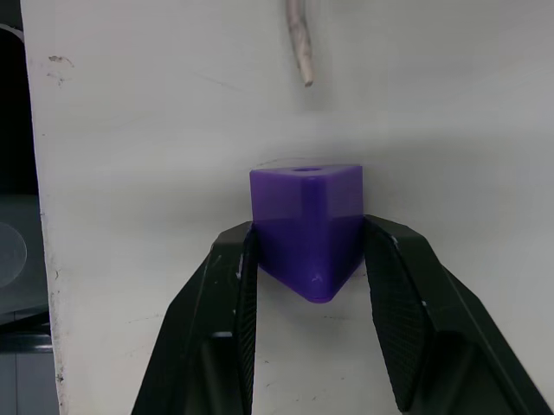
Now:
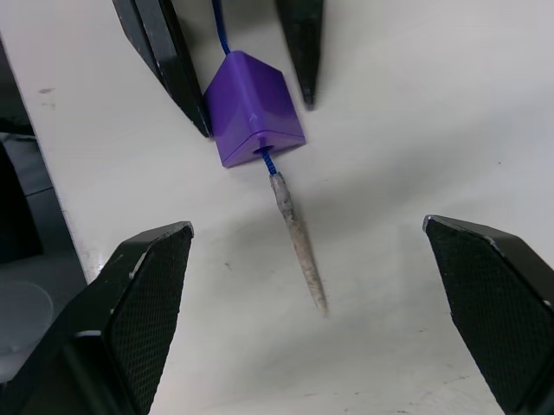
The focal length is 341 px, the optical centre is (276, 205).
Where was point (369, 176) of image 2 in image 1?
hidden
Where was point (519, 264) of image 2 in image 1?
on the gripper
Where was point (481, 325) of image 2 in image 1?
on the gripper
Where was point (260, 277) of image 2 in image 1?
hidden
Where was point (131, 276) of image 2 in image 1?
on the gripper
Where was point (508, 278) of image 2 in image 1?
on the gripper
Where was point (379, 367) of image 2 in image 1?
out of view
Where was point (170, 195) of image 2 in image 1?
[171, 232]
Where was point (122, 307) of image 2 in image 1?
on the gripper
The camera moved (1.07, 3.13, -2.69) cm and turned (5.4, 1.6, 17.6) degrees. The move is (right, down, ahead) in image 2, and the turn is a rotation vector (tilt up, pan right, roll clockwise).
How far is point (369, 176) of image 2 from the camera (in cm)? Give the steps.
In image 1: hidden, so can't triangulate
Estimated depth ≈ 12.7 cm
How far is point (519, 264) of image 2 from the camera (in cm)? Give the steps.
In image 1: it moves with the camera, so can't triangulate
Estimated depth ≈ 6.6 cm
